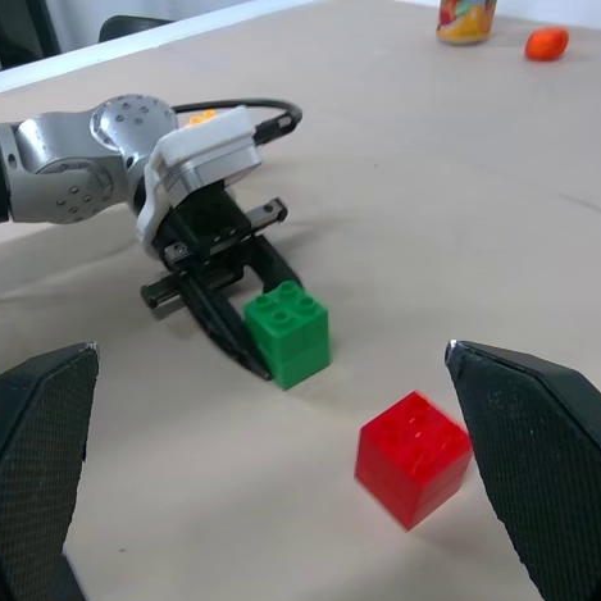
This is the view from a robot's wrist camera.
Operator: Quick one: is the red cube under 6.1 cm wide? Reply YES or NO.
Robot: YES.
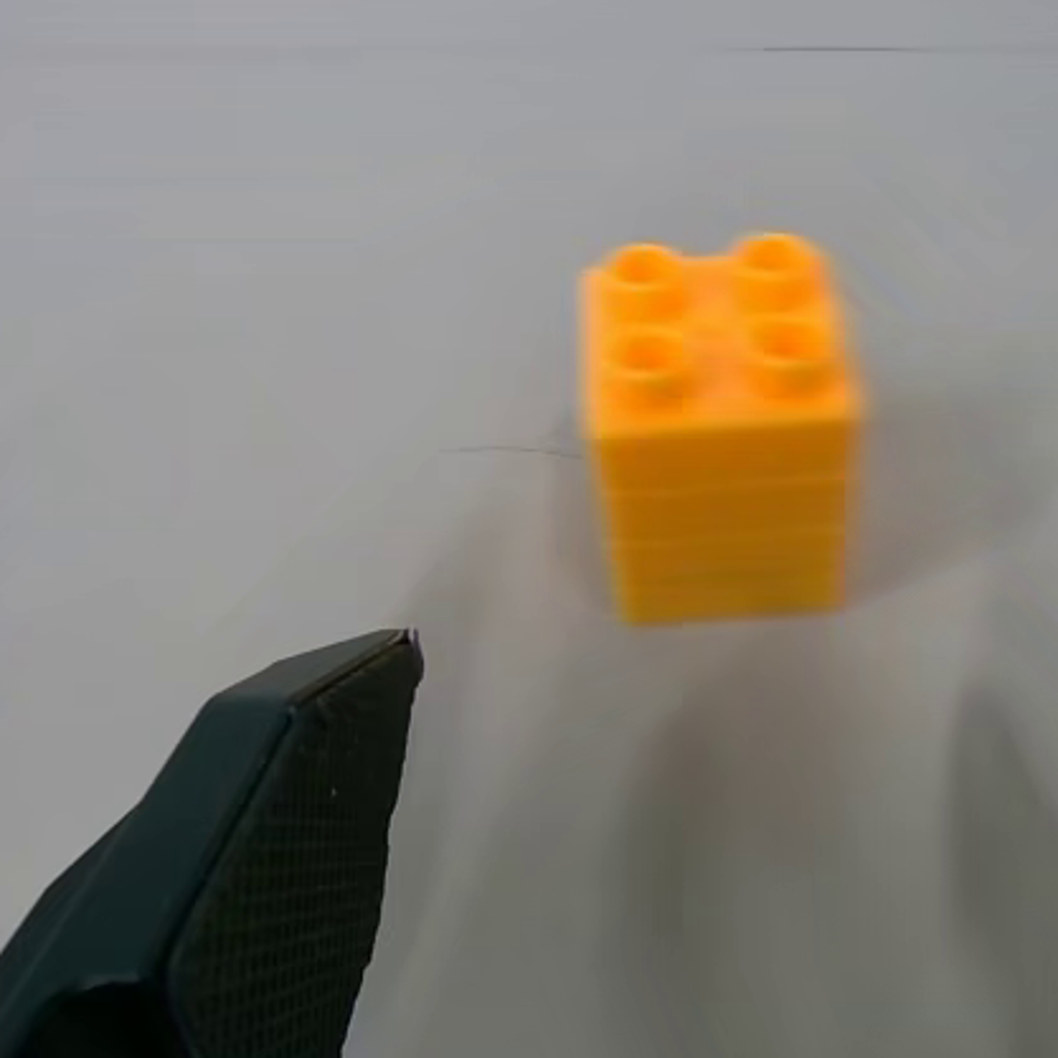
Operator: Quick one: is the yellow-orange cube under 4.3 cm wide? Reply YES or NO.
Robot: YES.
